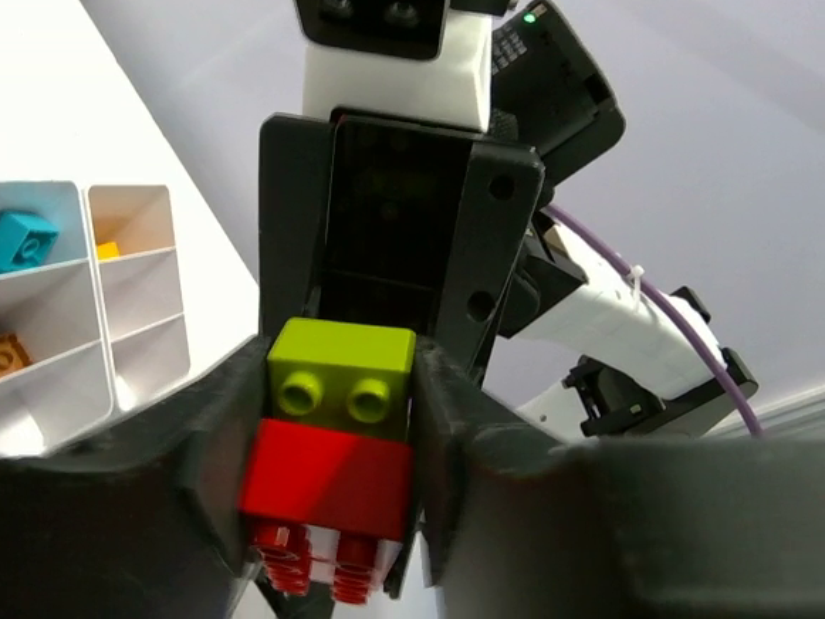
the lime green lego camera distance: 5 inches
